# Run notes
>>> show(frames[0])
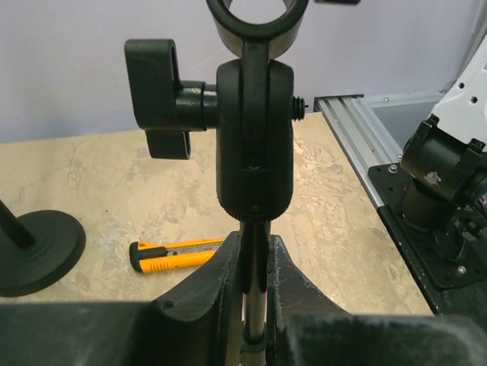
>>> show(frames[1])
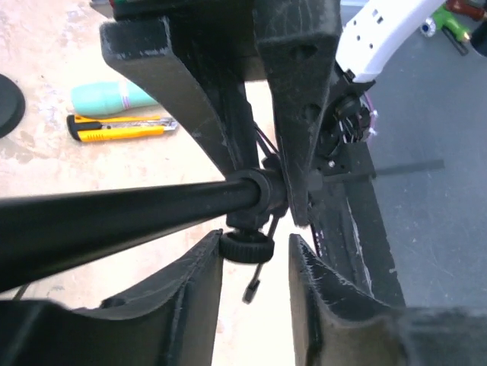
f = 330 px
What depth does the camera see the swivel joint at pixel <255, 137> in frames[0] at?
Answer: The distance from the camera to the swivel joint at pixel <255, 137> in frames[0] is 0.088 meters.
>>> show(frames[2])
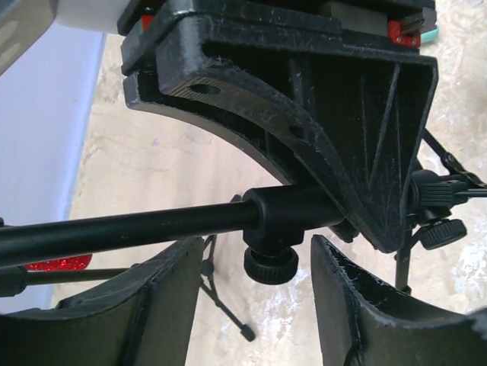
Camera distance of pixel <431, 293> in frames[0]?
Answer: Pixel <431, 293> in frames[0] appears at a camera distance of 0.342 meters.
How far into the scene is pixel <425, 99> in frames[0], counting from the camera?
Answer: The camera sees pixel <425, 99> in frames[0] at a depth of 0.615 meters.
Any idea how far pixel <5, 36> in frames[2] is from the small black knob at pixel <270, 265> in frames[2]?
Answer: Going straight from pixel <5, 36> in frames[2] to the small black knob at pixel <270, 265> in frames[2] covers 0.103 meters.
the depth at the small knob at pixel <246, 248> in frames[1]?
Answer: The estimated depth of the small knob at pixel <246, 248> in frames[1] from the camera is 0.119 meters.
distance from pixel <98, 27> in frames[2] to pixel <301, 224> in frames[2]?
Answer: A string stretched from pixel <98, 27> in frames[2] to pixel <301, 224> in frames[2] would measure 0.096 meters.
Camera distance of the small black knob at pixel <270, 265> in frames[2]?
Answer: The small black knob at pixel <270, 265> in frames[2] is at a depth of 0.121 meters.
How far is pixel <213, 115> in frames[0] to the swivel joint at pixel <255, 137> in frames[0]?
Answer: As the crow flies, pixel <213, 115> in frames[0] to the swivel joint at pixel <255, 137> in frames[0] is 0.015 meters.
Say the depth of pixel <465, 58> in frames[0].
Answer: Pixel <465, 58> in frames[0] lies at roughly 0.596 meters from the camera.
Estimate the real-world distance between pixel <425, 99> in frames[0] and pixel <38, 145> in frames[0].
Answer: Pixel <425, 99> in frames[0] and pixel <38, 145> in frames[0] are 0.697 meters apart.
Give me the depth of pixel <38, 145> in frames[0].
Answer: The picture puts pixel <38, 145> in frames[0] at a depth of 0.549 meters.
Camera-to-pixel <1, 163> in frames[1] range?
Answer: Pixel <1, 163> in frames[1] lies at roughly 0.449 meters from the camera.
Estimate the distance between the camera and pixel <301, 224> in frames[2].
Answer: The depth of pixel <301, 224> in frames[2] is 0.120 meters.
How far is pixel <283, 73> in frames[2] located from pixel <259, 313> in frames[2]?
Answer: Pixel <283, 73> in frames[2] and pixel <259, 313> in frames[2] are 0.412 meters apart.
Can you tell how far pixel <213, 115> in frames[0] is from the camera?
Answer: The camera depth at pixel <213, 115> in frames[0] is 0.095 meters.
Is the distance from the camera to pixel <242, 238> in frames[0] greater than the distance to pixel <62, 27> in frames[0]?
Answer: no
